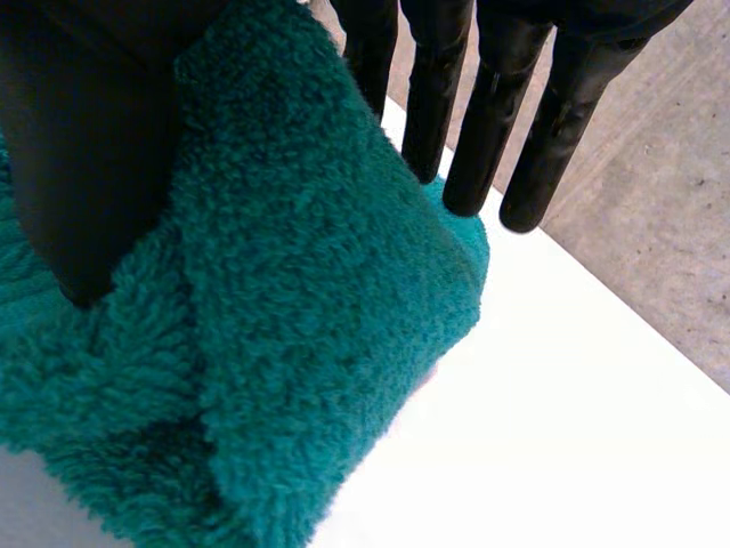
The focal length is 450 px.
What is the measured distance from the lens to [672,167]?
1.683 ft

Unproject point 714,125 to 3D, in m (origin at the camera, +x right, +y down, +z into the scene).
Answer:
(0.388, -0.159, 0.488)

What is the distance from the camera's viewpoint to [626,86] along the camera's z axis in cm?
53.4

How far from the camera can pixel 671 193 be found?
20.29 inches

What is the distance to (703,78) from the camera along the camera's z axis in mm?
492

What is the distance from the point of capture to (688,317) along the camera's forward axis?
1.684 ft

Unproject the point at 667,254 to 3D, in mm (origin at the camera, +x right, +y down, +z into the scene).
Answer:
(359, -19, 521)

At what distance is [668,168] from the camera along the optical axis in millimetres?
515

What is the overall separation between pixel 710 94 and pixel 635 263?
198 millimetres

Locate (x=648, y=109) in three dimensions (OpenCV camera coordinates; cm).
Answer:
(33.8, -18.9, 52.3)

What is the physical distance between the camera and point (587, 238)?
0.570 metres

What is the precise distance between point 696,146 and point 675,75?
0.084 m

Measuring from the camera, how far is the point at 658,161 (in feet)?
1.706

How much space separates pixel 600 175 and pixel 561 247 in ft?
0.327

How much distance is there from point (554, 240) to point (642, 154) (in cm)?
14.0

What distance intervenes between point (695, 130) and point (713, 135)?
0.018m

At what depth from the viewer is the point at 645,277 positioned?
0.536m

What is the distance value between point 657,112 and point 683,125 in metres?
0.031
